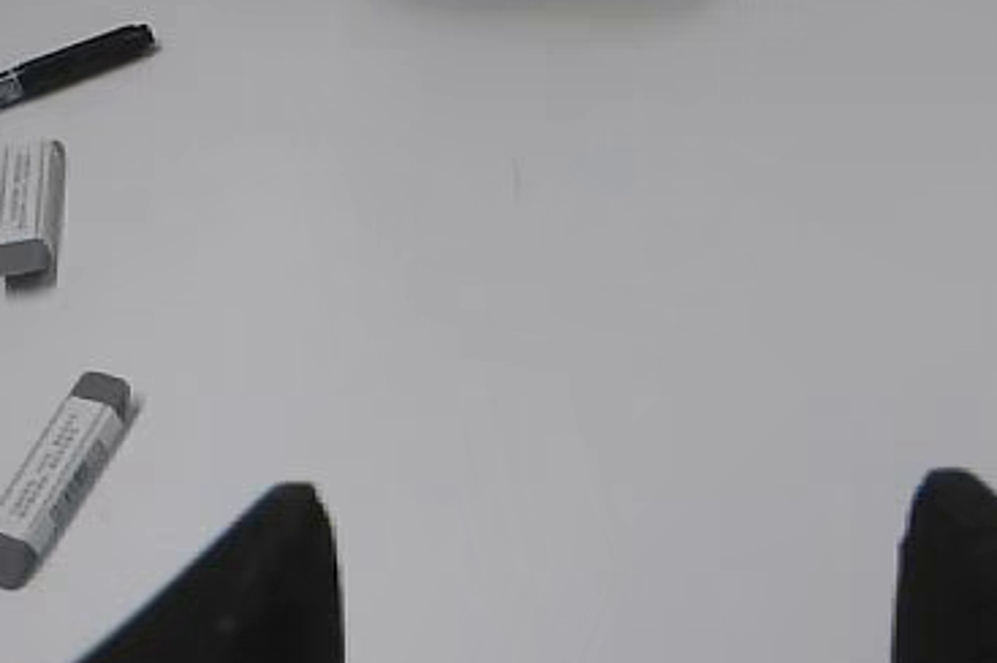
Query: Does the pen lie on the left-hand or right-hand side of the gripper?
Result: I'd say left.
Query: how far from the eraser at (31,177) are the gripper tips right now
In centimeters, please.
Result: approx 38.9 centimetres
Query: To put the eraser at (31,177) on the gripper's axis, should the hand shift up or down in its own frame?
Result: Move down.
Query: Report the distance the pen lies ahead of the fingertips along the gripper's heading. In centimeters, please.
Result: 39.1 centimetres ahead.
